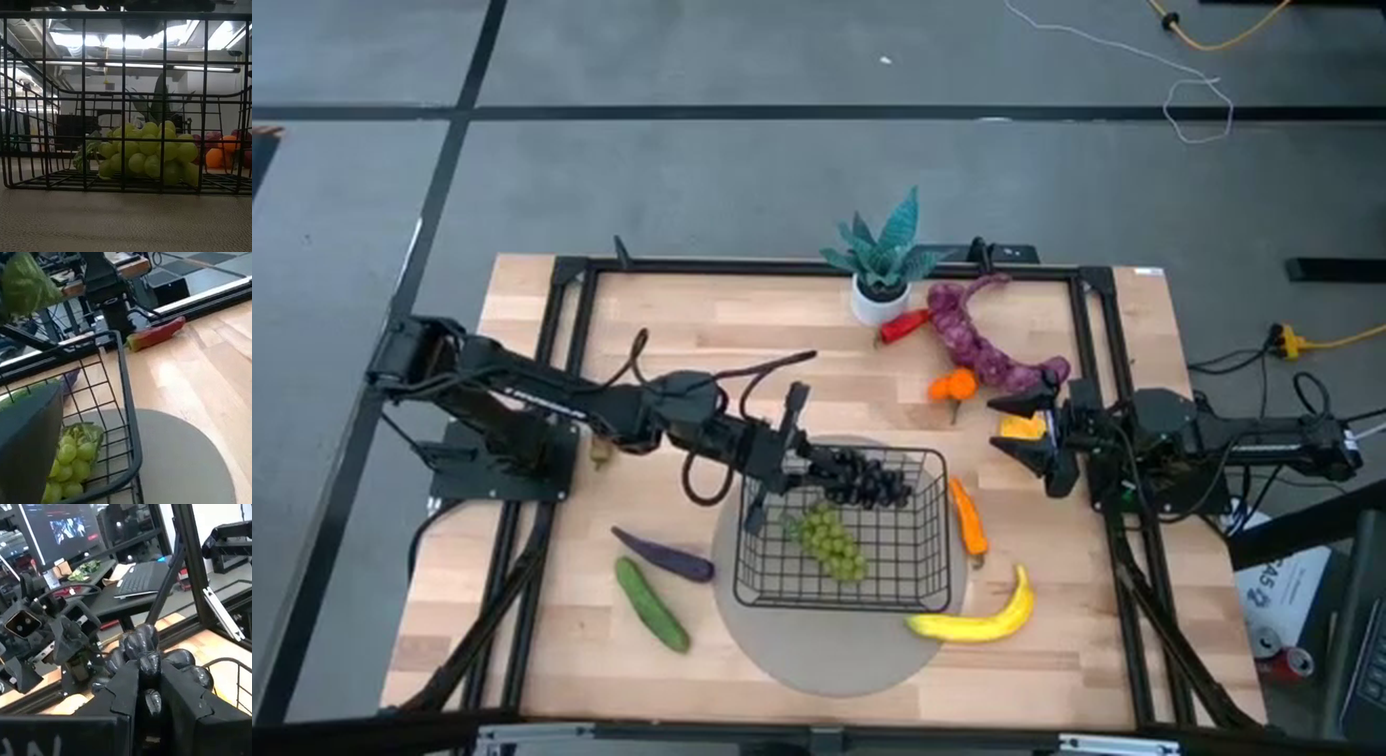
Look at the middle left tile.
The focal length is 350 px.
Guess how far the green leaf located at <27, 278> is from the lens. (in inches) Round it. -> 11 in
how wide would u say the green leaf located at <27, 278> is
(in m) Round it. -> 0.04 m
